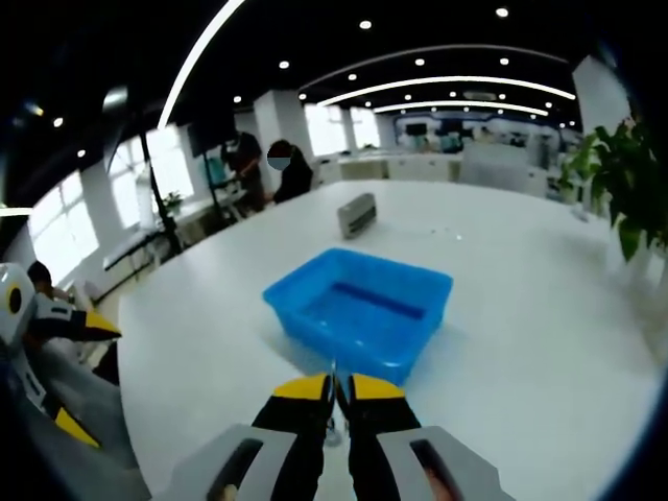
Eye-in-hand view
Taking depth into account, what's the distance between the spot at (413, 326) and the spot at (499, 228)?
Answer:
35.8 cm
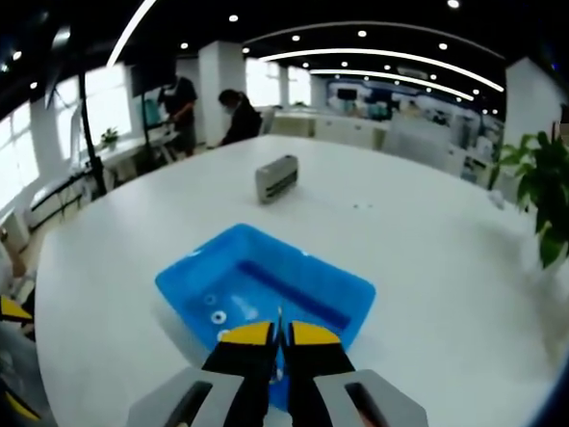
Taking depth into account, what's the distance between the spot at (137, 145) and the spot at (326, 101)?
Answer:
571.9 cm
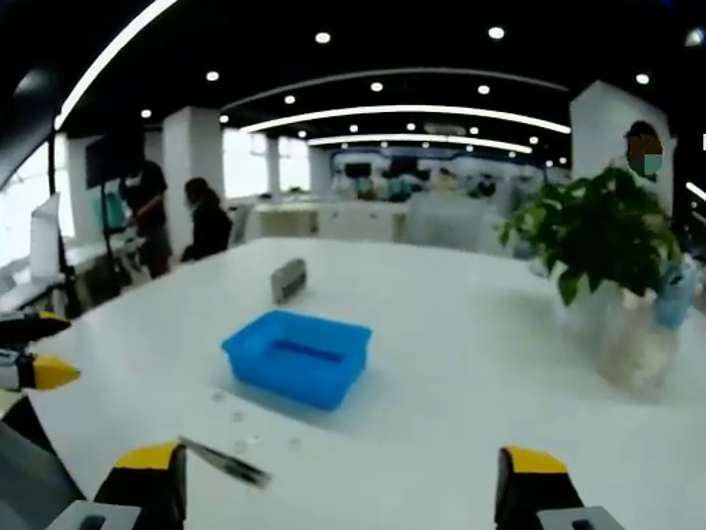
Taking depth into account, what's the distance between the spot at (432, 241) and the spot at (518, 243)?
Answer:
173.7 cm
